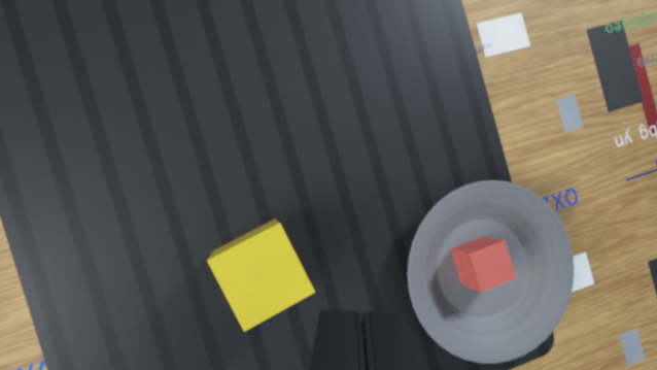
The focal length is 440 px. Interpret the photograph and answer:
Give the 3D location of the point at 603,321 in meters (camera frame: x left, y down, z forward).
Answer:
(-0.250, 0.123, 0.397)

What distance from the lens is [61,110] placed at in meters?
0.319

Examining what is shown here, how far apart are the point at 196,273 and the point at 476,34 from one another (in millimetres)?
307

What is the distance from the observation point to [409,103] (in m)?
0.368

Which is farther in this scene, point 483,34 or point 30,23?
point 483,34

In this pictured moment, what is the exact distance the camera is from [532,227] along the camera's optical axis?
37.3cm

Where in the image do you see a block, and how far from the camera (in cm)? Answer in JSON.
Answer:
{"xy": [483, 263], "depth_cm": 33.8}

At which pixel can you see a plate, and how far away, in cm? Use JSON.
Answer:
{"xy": [506, 306], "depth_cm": 37.5}

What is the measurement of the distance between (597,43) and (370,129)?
233mm

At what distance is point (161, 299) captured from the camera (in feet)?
1.076

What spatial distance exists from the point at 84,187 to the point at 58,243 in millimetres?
45

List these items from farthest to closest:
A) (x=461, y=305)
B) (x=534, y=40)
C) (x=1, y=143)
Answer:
(x=534, y=40) → (x=461, y=305) → (x=1, y=143)

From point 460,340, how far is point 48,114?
359mm

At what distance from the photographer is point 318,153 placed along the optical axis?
35.2cm

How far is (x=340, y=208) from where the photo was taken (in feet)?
1.163

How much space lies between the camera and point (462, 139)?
37.6 centimetres

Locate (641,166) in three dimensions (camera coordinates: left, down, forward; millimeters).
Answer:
(-292, -17, 408)

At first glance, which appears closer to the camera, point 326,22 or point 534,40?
point 326,22

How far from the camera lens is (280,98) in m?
0.348

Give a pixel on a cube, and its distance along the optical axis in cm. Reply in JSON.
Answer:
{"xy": [260, 274], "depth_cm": 29.0}
